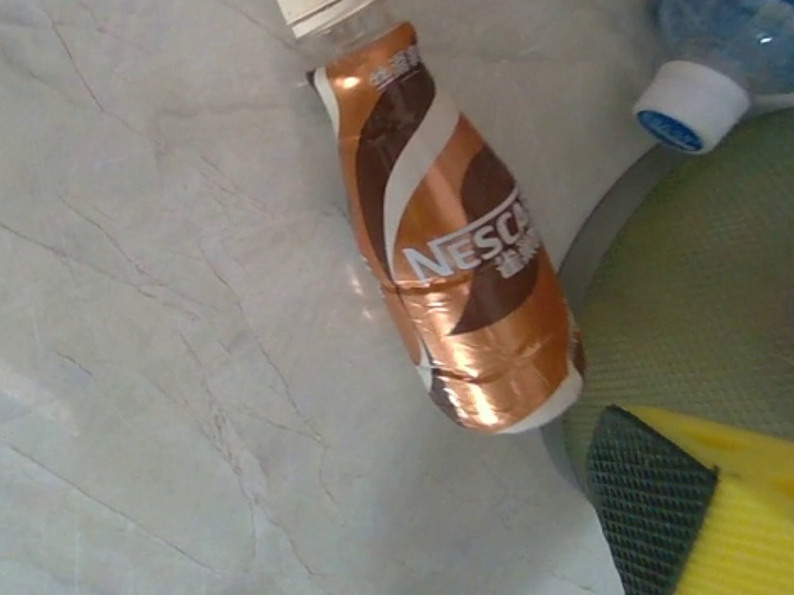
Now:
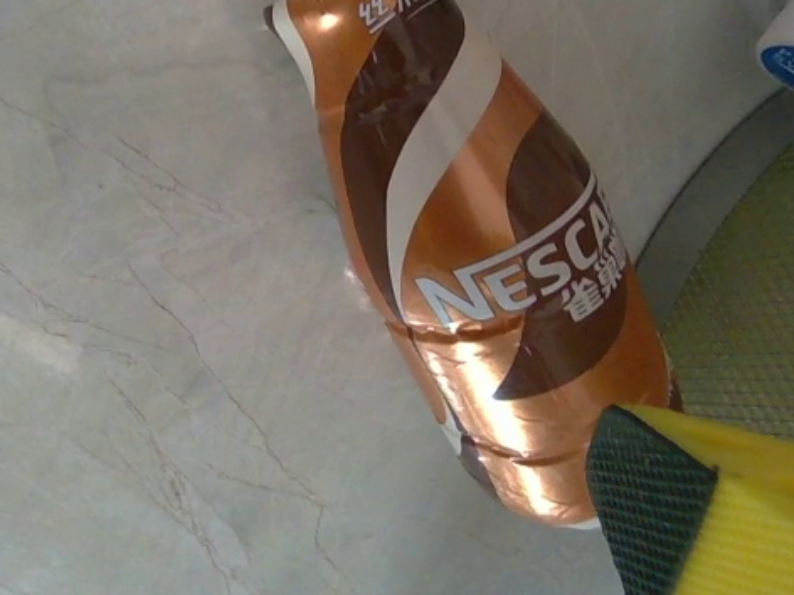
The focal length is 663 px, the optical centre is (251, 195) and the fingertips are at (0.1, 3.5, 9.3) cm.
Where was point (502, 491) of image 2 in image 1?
[459, 410]
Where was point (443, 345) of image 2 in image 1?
[420, 296]
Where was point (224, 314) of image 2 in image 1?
[263, 286]
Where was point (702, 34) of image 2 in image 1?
[601, 101]
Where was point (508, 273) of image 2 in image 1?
[462, 243]
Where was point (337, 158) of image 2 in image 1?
[352, 170]
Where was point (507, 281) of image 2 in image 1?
[461, 249]
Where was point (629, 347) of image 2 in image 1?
[541, 300]
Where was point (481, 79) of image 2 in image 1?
[446, 121]
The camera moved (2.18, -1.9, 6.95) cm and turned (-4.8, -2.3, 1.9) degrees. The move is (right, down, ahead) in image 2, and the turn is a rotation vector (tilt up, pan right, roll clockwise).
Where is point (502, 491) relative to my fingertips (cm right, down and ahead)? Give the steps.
Same point in image 1: (459, 410)
Lens distortion: small
With the camera's turn undone = (459, 410) rotated by (4.8, 2.3, -1.9) degrees = (490, 345)
Parallax in y = 345 - 491 = -146 px
Pixels from centre = 345 - 195 = 150 px
Depth = (focal length · move down - pixels from centre · move ahead) / parallax = (663 · (-1.9) - 150 · 6.95) / (-146) = (-1259.7 - 1042.5) / (-146) = -2302.2 / (-146) = 15.8 cm
Right of the camera = (x - centre x) · depth / focal length = (502 - 251) · 15.8 / 663 = 6.0 cm
Down from the camera = (y - centre y) · depth / focal length = (491 - 195) · 15.8 / 663 = 7.1 cm
From the fingertips = (right, down, depth) - fingertips = (6.0, 7.1, 15.8) - (0.1, 3.5, 9.3) = (5.9, 3.6, 6.5) cm
Is that point where the fingertips would close? no
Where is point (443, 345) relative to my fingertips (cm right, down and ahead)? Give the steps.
Same point in image 1: (420, 296)
Lens distortion: small
With the camera's turn undone = (420, 296) rotated by (4.8, 2.3, -1.9) degrees = (449, 234)
Parallax in y = 234 - 345 = -111 px
Pixels from centre = 234 - 195 = 39 px
Depth = (focal length · move down - pixels from centre · move ahead) / parallax = (663 · (-1.9) - 39 · 6.95) / (-111) = (-1259.7 - 271.05) / (-111) = -1530.75 / (-111) = 13.8 cm
Right of the camera = (x - centre x) · depth / focal length = (443 - 251) · 13.8 / 663 = 4.0 cm
Down from the camera = (y - centre y) · depth / focal length = (345 - 195) · 13.8 / 663 = 3.1 cm
From the fingertips = (right, down, depth) - fingertips = (4.0, 3.1, 13.8) - (0.1, 3.5, 9.3) = (3.9, -0.4, 4.5) cm
Is that point where the fingertips would close? no
